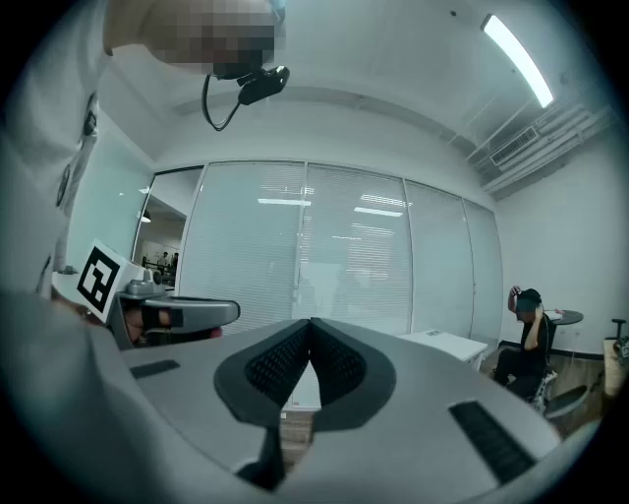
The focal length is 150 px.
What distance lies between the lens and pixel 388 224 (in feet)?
4.475

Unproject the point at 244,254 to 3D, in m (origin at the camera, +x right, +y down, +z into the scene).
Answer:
(-0.603, 0.048, 1.213)

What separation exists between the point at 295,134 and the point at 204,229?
57.18 inches

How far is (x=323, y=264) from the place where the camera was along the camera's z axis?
4.112 ft

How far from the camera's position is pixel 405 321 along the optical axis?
118.1cm

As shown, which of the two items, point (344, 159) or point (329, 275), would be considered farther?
point (344, 159)

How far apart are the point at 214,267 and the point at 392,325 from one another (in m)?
1.688

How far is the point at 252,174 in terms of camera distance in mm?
1365

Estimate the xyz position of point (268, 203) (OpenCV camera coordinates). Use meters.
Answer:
(-0.419, -0.425, 1.316)

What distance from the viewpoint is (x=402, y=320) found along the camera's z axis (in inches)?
46.53

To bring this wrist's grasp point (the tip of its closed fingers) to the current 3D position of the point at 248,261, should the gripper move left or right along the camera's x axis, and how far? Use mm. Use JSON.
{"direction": "left", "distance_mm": 556}

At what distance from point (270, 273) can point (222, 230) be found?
60.8 centimetres

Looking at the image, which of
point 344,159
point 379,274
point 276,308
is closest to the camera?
point 276,308

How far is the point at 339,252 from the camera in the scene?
4.205 ft

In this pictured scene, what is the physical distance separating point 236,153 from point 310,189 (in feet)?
3.210

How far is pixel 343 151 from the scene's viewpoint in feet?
4.844

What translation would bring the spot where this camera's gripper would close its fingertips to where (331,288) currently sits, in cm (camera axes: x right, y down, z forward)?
(15.8, 28.4, 110.9)

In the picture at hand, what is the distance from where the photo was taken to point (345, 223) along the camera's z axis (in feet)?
4.386

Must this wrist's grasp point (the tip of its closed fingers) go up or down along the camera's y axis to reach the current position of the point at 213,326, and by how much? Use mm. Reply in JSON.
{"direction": "down", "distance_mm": 34}

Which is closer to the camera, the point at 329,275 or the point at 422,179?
the point at 329,275

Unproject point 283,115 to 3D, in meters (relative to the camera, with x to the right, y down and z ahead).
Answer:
(-0.398, -1.754, 1.540)

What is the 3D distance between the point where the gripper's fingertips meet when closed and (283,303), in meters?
1.155

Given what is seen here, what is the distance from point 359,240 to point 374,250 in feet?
0.572

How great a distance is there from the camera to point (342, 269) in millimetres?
1255

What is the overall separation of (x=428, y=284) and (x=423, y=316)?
319mm

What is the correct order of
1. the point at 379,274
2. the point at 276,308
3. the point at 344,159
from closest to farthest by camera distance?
the point at 276,308
the point at 379,274
the point at 344,159

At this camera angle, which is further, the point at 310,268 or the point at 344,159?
the point at 344,159
